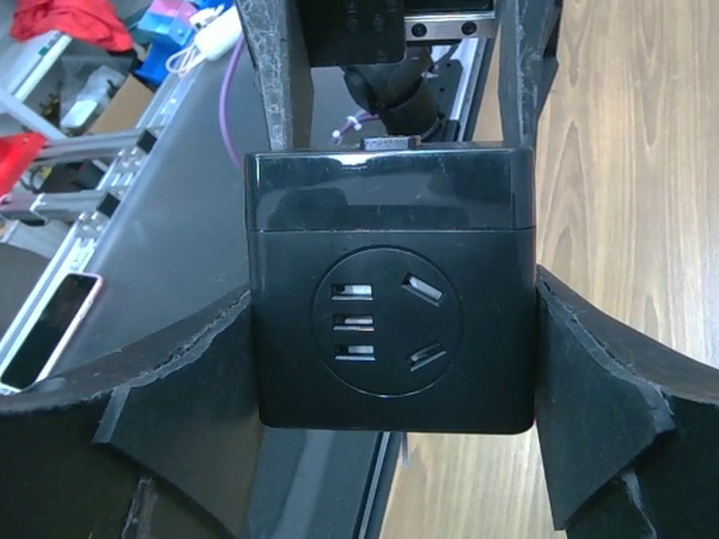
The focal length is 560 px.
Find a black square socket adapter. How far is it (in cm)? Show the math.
Pixel: (394, 246)
Edges: (391, 138), (391, 429)
Apparent size = 429 - 138 = 291 px
Physical size ≈ 6.0 cm
Distance from the camera = focal length * physical size / apparent size = 560 * 6.0 / 291 = 11.5 cm
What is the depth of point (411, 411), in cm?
11.4
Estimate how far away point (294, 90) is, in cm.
17.0
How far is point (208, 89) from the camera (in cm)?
85.3
